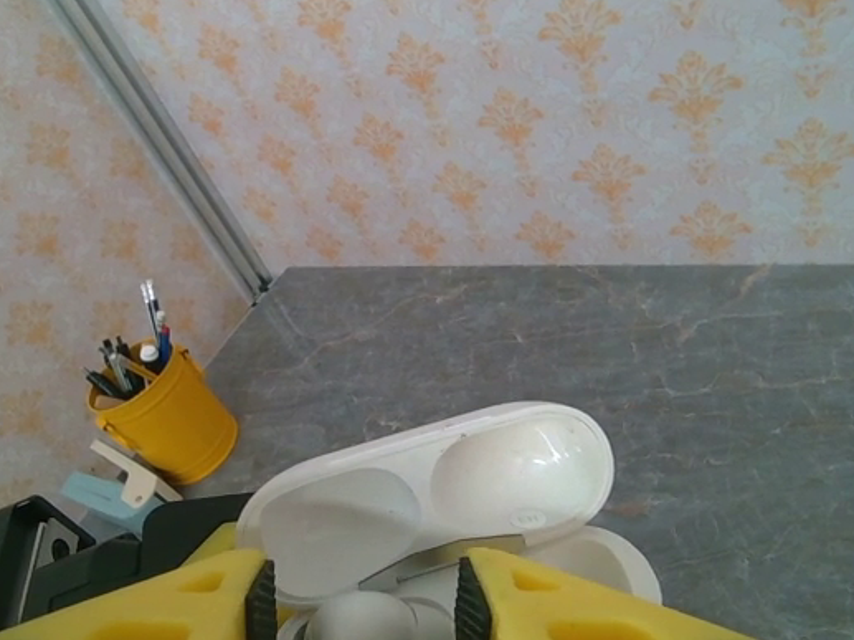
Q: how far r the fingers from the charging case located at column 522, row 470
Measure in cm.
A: About 2.9cm straight-line.
